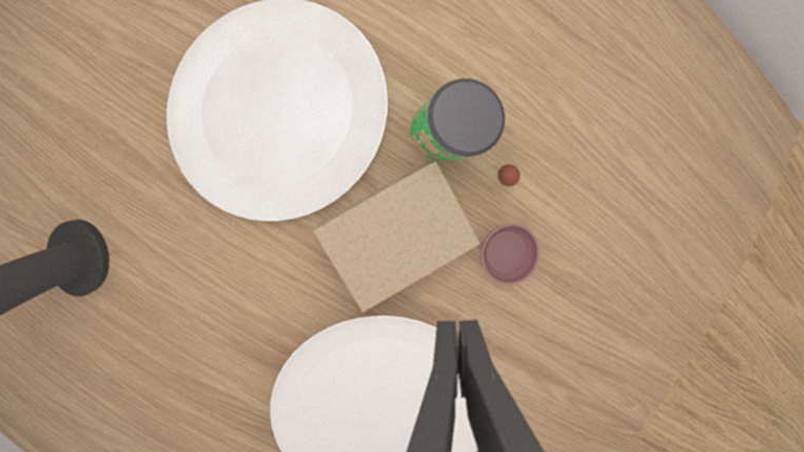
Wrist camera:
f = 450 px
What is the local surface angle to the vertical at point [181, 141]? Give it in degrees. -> 66
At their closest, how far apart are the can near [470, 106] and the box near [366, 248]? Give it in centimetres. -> 0.5
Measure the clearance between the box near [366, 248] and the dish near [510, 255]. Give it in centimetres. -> 1.5
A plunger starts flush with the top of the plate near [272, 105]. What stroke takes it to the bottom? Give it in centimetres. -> 1.4
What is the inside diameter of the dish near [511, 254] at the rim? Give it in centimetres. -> 6.3
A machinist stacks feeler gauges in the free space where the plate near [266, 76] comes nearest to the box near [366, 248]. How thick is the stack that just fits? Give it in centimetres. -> 1.4
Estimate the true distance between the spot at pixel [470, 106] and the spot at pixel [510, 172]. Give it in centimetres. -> 13.1
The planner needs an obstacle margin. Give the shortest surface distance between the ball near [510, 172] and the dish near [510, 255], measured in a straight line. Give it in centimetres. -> 4.0
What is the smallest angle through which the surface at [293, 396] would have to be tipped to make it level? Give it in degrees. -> 20
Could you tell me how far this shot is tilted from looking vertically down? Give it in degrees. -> 9
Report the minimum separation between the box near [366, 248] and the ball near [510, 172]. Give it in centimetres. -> 5.9
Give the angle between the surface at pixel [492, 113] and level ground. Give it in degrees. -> 0
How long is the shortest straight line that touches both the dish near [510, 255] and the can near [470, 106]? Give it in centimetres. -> 8.7
